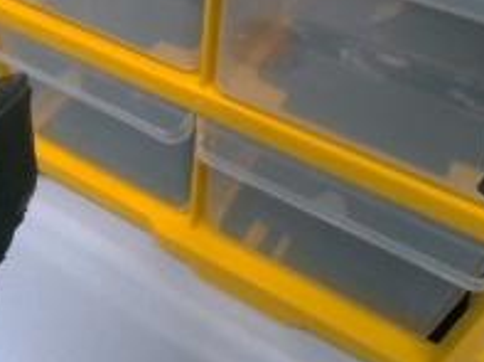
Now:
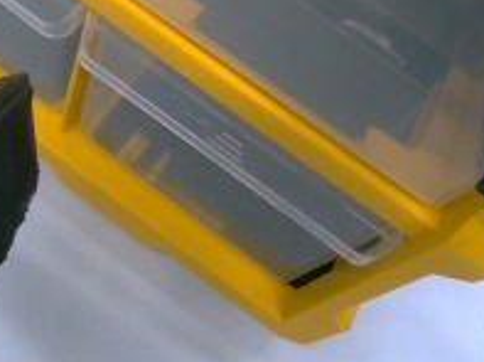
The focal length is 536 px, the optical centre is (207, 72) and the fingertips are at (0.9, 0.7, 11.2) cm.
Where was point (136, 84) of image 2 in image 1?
[247, 166]
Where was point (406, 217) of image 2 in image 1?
out of view
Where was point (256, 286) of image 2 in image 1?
[399, 347]
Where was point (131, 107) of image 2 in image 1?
[247, 192]
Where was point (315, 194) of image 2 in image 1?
[422, 232]
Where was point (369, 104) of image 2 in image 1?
[444, 141]
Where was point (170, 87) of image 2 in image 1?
[277, 164]
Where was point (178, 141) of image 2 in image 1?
[293, 215]
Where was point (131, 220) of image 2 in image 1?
[268, 301]
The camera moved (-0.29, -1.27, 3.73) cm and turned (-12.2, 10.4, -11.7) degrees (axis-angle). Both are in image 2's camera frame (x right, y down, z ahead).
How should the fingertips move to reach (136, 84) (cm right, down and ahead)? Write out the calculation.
In image 1: (247, 166)
Lens distortion: small
Corrected for the turn = (247, 166) rotated by (12.2, -10.4, 11.7) degrees = (142, 48)
Disparity in y = 48 − 84 = -36 px
Pixels from centre = 48 − 72 = -24 px
Depth = (focal length × move down − pixels from centre × move ahead) ÷ disparity = (536 × (-1.27) − (-24) × 3.73) ÷ (-36) = (-680.72 − (-89.52)) ÷ (-36) = -591.2 ÷ (-36) = 16.4 cm
Right of the camera = (x − centre x) × depth ÷ focal length = (136 − 207) × 16.4 ÷ 536 = -2.2 cm
Down from the camera = (y − centre y) × depth ÷ focal length = (84 − 72) × 16.4 ÷ 536 = 0.4 cm
From the fingertips = (right, down, depth) − fingertips = (-2.2, 0.4, 16.4) − (0.9, 0.7, 11.2) = (-3.1, -0.3, 5.2) cm
Would closing now pinch that exact spot? no
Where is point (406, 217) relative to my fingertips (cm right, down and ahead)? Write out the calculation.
In image 1: out of view, so can't triangulate
Depth ≈ 15.2 cm
Right of the camera = (x − centre x) × depth ÷ focal length = (406 − 207) × 15.2 ÷ 536 = 5.6 cm
Down from the camera = (y − centre y) × depth ÷ focal length = (217 − 72) × 15.2 ÷ 536 = 4.1 cm
From the fingertips = (right, down, depth) − fingertips = (5.6, 4.1, 15.2) − (0.9, 0.7, 11.2) = (4.7, 3.4, 4.0) cm
Would closing now pinch that exact spot? no
